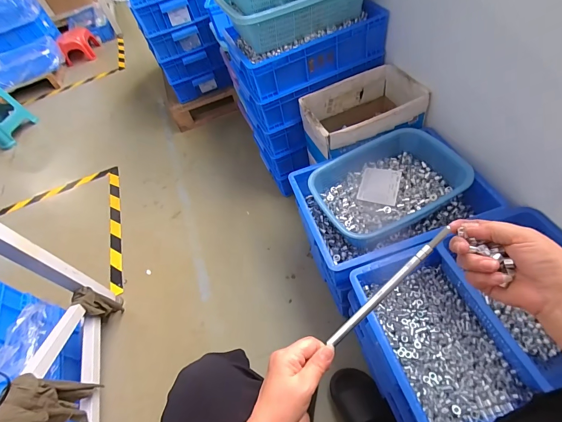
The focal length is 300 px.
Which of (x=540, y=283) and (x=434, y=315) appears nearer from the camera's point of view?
(x=540, y=283)

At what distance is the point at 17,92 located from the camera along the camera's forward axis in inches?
74.49

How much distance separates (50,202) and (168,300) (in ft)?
2.620

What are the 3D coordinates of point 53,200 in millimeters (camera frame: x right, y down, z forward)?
(-999, -46, 1327)

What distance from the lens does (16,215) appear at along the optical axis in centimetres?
122.4

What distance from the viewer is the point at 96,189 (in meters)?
1.349

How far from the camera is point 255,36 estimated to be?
2.543 feet

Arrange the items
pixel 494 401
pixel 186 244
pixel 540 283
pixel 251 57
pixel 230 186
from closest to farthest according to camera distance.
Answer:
pixel 540 283 → pixel 494 401 → pixel 251 57 → pixel 186 244 → pixel 230 186

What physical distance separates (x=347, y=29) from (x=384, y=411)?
36.76 inches

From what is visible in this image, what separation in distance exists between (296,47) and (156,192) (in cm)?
84.3

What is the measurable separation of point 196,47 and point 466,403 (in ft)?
4.893

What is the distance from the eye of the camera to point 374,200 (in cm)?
73.5

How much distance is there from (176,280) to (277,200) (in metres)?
0.461

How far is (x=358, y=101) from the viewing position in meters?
0.947

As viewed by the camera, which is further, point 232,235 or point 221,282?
point 232,235

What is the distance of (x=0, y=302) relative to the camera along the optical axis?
734 mm

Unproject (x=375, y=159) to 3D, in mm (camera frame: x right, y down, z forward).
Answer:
(261, -140, 833)

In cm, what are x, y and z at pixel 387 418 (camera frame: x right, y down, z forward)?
(22.6, 43.9, 64.0)

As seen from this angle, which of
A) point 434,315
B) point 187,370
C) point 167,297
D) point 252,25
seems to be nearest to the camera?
point 187,370

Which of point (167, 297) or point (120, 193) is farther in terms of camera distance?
point (120, 193)

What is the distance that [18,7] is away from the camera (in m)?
1.886

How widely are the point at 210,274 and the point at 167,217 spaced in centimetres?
32.8

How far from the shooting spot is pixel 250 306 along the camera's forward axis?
94.1cm
